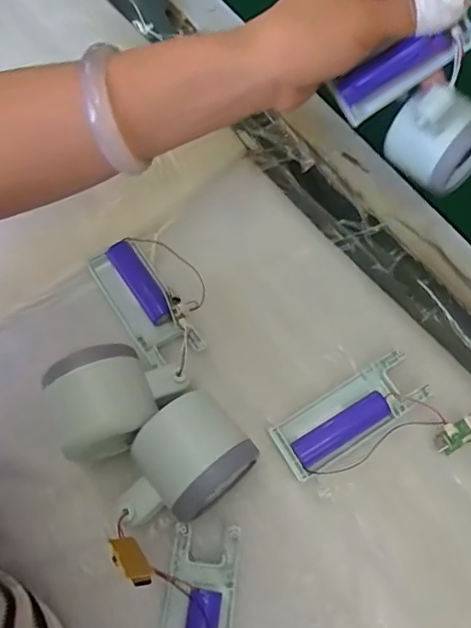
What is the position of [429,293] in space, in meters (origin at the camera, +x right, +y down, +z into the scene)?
(0.140, -0.015, 0.375)

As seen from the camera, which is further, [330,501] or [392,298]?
[392,298]

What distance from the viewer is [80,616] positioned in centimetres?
31.1

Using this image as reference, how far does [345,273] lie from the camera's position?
0.390 metres

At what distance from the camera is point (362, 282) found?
0.387 metres

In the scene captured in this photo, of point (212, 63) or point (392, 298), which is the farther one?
point (392, 298)

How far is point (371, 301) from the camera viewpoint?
38.1 cm

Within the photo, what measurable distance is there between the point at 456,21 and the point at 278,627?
13.56 inches

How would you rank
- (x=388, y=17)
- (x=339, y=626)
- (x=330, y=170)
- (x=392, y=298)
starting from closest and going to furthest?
(x=388, y=17) → (x=339, y=626) → (x=392, y=298) → (x=330, y=170)

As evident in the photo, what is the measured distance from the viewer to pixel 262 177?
0.419 meters

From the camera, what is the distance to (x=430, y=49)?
298 millimetres

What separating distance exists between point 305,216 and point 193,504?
227 mm

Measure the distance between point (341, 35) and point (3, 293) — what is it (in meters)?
0.279

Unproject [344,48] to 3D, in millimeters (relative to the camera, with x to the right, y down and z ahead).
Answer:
(58, -141, 275)

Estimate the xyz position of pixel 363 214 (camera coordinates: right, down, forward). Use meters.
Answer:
(0.100, -0.077, 0.404)

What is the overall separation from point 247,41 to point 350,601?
31.2cm

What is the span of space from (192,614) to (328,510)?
0.311 feet

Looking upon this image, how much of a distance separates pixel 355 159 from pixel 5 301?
0.290 m

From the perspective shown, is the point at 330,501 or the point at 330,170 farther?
the point at 330,170

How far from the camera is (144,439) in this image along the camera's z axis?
30.2cm

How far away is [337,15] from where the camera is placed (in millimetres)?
267

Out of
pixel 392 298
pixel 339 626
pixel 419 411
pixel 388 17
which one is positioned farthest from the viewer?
pixel 392 298

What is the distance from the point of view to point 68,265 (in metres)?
0.394
